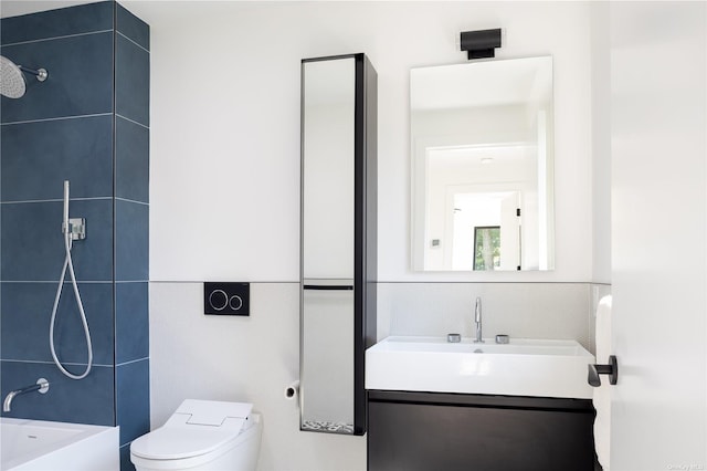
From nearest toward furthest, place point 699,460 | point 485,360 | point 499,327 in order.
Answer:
1. point 699,460
2. point 485,360
3. point 499,327

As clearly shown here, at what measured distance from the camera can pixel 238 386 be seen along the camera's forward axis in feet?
8.71

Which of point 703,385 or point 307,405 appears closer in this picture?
point 703,385

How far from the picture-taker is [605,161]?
208cm

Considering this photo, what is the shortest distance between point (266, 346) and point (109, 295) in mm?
736

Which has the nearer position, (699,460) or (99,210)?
(699,460)

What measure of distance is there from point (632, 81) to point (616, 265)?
39cm

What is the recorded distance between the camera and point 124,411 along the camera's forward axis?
8.45 ft

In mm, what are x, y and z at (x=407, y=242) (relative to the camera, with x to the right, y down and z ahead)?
(237, 32, 2508)

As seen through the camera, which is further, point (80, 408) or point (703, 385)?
point (80, 408)

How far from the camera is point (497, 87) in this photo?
2.43 metres

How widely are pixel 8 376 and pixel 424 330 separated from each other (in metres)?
1.97

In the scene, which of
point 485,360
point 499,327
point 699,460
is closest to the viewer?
point 699,460

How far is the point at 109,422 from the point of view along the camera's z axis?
8.24 feet

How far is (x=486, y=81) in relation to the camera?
8.03 feet

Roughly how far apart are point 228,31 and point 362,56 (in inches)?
32.0

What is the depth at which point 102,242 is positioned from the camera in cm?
255

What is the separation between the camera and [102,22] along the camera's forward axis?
2594 mm

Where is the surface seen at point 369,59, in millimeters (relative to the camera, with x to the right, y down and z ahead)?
(73, -799, 2566)

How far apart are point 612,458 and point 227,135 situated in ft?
6.95

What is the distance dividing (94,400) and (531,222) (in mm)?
2070

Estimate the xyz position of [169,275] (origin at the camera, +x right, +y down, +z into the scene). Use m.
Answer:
(-0.90, 0.20, 2.77)

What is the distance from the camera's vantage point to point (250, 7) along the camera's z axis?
106 inches
